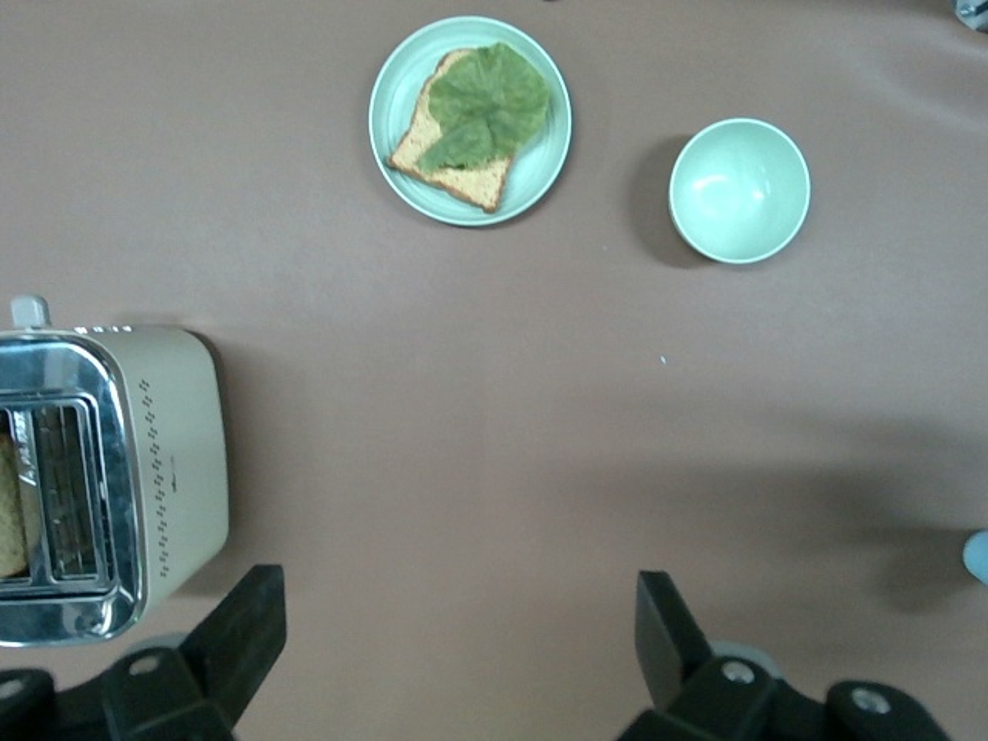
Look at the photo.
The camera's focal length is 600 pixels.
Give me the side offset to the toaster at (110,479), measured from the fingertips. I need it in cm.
Probably 29 centimetres to the left.

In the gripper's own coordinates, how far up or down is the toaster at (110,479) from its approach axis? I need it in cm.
Move the gripper 4 centimetres down.

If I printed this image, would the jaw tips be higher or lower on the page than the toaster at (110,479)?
In the image, the jaw tips appear lower than the toaster at (110,479).

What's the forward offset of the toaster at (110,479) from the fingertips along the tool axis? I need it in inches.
About 12 inches.

